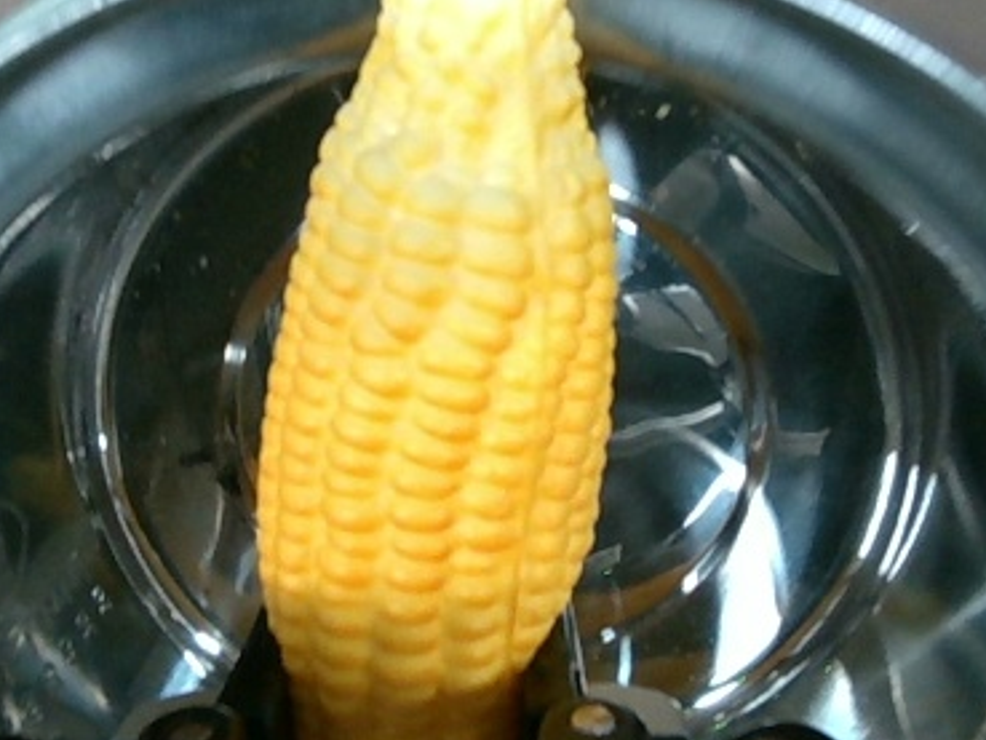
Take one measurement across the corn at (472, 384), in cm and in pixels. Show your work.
Actual size ≈ 4.0 cm
Edges: (272, 361), (609, 400)
Size in pixels = √((609 − 272)² + (400 − 361)²) = 339 px
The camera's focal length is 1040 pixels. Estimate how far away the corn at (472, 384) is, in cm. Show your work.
Distance = focal length × actual size / size in pixels = 1040 × 4.0 / 339 = 12.3 cm
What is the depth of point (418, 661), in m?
0.12
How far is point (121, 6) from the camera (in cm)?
13.2
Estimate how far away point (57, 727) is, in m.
0.20
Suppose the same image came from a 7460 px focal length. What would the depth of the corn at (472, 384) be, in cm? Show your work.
Distance = focal length × actual size / size in pixels = 7460 × 4.0 / 339 = 88.0 cm
